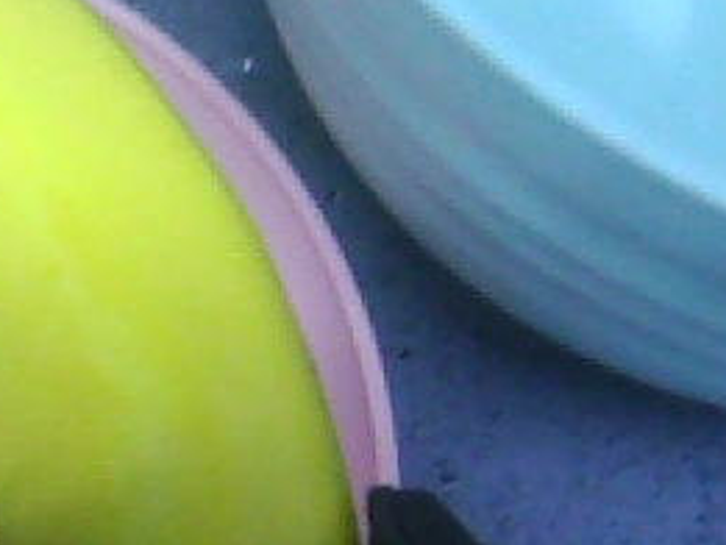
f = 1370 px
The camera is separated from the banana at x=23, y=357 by 9.7 cm.
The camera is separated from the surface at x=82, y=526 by 9.5 cm.
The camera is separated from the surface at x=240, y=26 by 24.7 cm.
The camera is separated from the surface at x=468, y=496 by 22.4 cm.
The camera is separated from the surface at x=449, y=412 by 22.9 cm.
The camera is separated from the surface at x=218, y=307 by 10.3 cm.
